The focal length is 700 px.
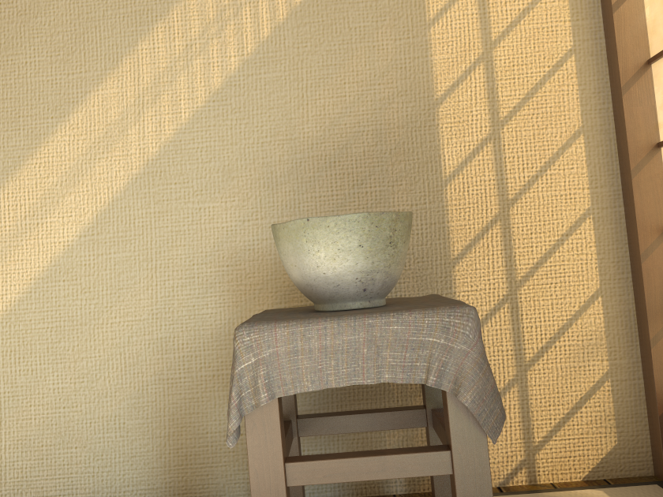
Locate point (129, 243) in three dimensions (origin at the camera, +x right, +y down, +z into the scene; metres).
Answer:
(-0.64, -0.02, 2.19)

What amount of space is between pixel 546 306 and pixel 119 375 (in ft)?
4.39

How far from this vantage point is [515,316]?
2171mm

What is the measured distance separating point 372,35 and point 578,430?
4.48 feet

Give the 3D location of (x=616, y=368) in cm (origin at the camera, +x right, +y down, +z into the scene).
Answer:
(86, 36, 216)

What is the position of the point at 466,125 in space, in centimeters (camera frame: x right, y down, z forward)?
(42, -38, 219)

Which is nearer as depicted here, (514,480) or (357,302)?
(357,302)

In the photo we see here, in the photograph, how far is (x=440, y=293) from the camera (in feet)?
7.14

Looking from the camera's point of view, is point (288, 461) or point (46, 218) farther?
point (46, 218)

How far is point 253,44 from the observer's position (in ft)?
7.22

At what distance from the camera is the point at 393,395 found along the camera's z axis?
2.17 metres

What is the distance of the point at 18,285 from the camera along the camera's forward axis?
2.19 meters

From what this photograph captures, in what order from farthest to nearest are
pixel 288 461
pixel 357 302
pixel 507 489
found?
pixel 507 489
pixel 357 302
pixel 288 461

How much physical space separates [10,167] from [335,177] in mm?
1042

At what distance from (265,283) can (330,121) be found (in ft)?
1.79

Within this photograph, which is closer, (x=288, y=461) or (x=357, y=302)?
(x=288, y=461)

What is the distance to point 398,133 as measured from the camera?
7.18 feet

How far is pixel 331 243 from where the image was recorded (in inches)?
63.4

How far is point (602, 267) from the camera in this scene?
217 cm

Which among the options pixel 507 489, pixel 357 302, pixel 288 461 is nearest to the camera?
pixel 288 461

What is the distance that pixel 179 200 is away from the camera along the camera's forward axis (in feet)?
7.19

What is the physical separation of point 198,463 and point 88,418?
373 millimetres

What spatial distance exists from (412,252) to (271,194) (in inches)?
18.7
